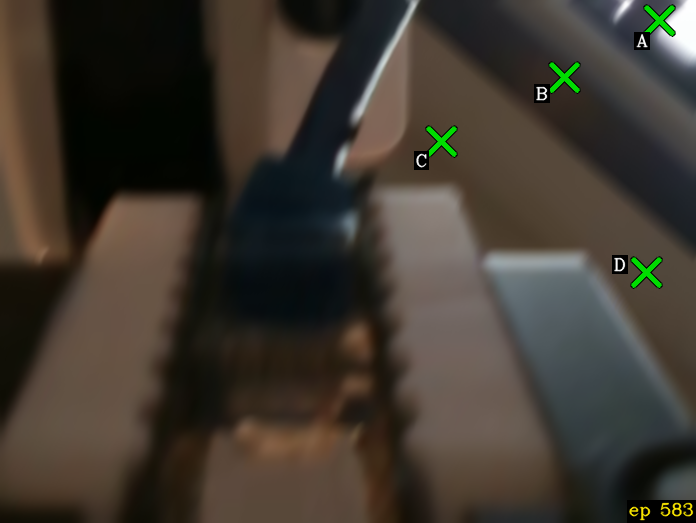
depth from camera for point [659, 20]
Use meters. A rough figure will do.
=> As far as I can tell, point [659, 20] is 3.1 meters from the camera.
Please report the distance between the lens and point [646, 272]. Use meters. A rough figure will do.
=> As far as I can tell, point [646, 272] is 2.9 meters from the camera.
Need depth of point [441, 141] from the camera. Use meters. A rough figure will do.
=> Seen from the camera, point [441, 141] lies at a depth of 3.0 meters.
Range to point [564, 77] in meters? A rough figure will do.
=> From the lens, point [564, 77] is about 2.9 meters away.
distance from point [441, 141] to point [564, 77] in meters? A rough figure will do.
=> Measured in 3D, the distance from point [441, 141] to point [564, 77] is 0.4 meters.
